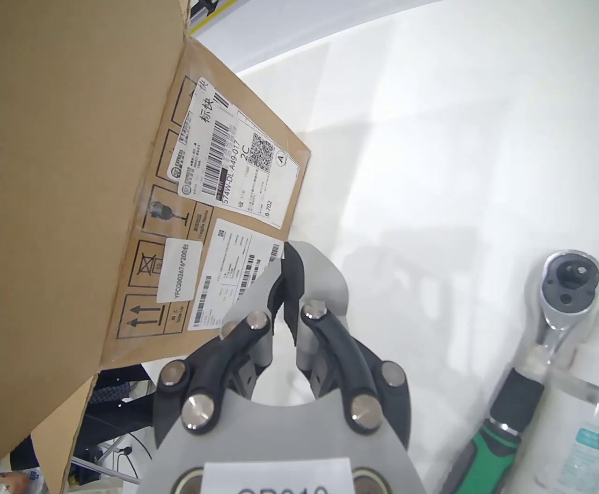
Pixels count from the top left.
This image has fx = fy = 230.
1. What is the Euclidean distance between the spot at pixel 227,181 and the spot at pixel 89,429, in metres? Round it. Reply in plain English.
A straight line from the spot at pixel 227,181 to the spot at pixel 89,429 would be 1.04 m long.
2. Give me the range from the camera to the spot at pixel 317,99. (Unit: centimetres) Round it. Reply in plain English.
The estimated depth of the spot at pixel 317,99 from the camera is 27 cm.
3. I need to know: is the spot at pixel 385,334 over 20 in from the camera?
no
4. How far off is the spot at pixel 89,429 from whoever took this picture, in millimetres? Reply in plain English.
The distance between the lens and the spot at pixel 89,429 is 704 mm.
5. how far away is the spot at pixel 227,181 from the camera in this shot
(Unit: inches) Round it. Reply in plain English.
The depth of the spot at pixel 227,181 is 7 in.
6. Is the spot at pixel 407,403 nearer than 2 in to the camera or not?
no
